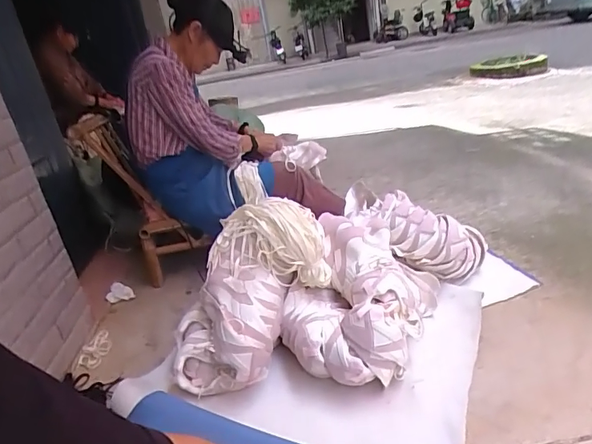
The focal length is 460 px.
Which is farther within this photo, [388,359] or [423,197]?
[423,197]

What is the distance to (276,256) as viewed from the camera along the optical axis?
1119mm

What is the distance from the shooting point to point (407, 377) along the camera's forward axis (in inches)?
41.05

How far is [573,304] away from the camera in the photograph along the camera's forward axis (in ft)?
4.077

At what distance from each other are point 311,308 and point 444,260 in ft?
1.397

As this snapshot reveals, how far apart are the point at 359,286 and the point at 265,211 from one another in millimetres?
294

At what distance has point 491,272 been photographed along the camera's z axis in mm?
1437

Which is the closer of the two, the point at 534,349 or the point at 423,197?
the point at 534,349

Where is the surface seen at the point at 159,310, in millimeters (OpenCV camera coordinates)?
(-462, 299, 1541)

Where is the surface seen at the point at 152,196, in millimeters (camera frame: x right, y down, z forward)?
(-483, -85, 1536)

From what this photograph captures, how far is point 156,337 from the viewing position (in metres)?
1.433

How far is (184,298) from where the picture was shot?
5.207 ft

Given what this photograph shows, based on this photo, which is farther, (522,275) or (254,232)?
(522,275)

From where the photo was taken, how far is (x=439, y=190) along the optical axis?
7.090 ft

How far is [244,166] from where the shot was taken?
5.016ft

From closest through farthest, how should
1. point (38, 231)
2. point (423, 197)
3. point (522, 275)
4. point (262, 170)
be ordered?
point (38, 231) → point (522, 275) → point (262, 170) → point (423, 197)

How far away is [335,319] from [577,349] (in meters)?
0.582

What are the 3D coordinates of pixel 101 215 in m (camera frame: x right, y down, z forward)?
(-0.794, -0.024, 1.864)

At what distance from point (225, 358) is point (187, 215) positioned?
2.039 ft

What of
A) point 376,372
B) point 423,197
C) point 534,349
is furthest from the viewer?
point 423,197

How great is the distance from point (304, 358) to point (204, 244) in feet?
2.192

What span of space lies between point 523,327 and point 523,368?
0.169m

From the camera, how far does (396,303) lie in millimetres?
1051
